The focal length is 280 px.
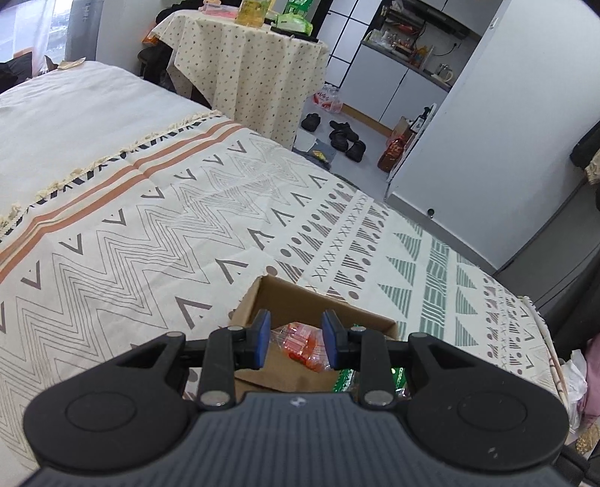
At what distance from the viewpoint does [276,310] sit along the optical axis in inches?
10.92

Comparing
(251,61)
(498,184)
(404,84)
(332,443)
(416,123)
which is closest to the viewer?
(332,443)

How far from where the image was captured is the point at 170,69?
89.5 cm

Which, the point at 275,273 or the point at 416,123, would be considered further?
the point at 416,123

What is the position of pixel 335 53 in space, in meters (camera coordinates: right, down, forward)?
(0.413, -2.103, 2.432)

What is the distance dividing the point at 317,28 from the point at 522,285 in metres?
3.018

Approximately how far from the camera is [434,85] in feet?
6.198

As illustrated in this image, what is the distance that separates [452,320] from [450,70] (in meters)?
2.684

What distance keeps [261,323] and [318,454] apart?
7.6 cm

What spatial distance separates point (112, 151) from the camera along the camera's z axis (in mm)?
422

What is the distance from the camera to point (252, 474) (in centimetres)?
3.7

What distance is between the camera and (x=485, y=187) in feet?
4.122

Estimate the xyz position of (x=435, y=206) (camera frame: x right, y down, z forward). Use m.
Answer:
(0.805, -0.252, 1.472)

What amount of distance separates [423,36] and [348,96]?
1087mm

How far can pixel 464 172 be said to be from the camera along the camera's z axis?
50.46 inches

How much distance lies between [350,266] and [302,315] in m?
0.196

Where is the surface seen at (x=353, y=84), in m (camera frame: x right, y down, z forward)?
(0.515, -1.510, 2.203)

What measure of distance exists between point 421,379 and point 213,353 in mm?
65

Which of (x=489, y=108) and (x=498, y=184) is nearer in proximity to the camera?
(x=489, y=108)

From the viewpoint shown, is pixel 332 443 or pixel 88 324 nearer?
pixel 332 443

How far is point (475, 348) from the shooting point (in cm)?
41.6

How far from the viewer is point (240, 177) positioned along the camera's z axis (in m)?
0.508

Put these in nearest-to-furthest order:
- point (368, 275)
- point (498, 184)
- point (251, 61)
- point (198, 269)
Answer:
point (198, 269) < point (368, 275) < point (251, 61) < point (498, 184)
